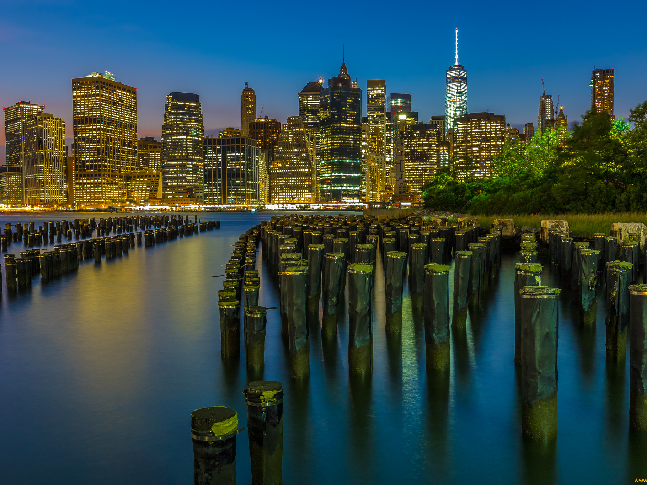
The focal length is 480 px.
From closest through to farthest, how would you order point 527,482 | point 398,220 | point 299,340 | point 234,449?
point 234,449, point 527,482, point 299,340, point 398,220

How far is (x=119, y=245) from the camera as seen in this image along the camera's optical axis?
2782 centimetres

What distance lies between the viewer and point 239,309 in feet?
26.3

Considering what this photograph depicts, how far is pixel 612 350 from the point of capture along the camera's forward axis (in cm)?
808

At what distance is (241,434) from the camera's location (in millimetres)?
5902

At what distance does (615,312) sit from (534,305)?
3.59m

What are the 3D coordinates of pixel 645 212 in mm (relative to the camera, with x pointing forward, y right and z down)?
(26567, 17838, -1665)

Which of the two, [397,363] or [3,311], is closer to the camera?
[397,363]

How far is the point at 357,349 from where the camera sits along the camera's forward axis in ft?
24.2

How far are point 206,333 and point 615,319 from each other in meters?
8.05

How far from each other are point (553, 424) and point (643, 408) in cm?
113

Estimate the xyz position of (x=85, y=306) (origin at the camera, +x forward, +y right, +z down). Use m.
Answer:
(13.79, -6.83, 1.85)

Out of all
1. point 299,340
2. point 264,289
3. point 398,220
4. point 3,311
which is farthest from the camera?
point 398,220

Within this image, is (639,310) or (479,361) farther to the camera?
(479,361)

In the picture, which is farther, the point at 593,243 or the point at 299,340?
the point at 593,243

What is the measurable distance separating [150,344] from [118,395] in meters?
2.92

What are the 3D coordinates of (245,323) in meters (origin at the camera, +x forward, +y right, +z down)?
(7.87, -1.29, 1.33)

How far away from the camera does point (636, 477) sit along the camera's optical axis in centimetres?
503

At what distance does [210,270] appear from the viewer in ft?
71.9

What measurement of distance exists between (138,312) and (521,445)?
35.3 ft

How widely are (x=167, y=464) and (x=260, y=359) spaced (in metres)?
2.70

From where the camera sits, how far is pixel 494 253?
17.4 meters

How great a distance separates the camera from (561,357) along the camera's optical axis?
857cm
